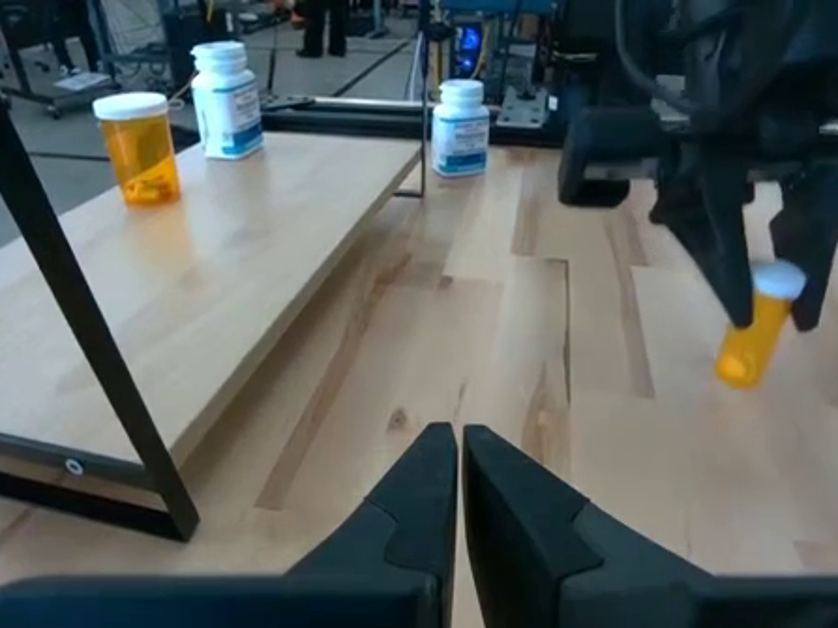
Tapping the white medicine bottle @ (222, 85) on its right edge sends it which way, away from the centre or toward the centre of the image?
Answer:
away from the centre
Sliding the orange medicine bottle @ (747, 349) straight sideways in the image until it meets the white cap @ (126, 105), which direction would it travel: right or left?
Answer:
left
If the picture were rotated 90 degrees to the left, would the orange medicine bottle @ (747, 349) sit above or below the white medicine bottle @ (222, 85)?
Answer:
above
Looking at a transparency of this image from its reverse side, is the white cap @ (126, 105) to the left or right?
Answer:
right
If this scene were split into depth-ordered layers for compositing, would the layer for the white medicine bottle @ (222, 85) sit above the layer for the orange medicine bottle @ (747, 349)?
Answer:
no
If you pan a magnifier upward starting at the photo's bottom edge, which of the orange medicine bottle @ (747, 349) or the white medicine bottle @ (222, 85) does it pass over first?
Answer:
the orange medicine bottle
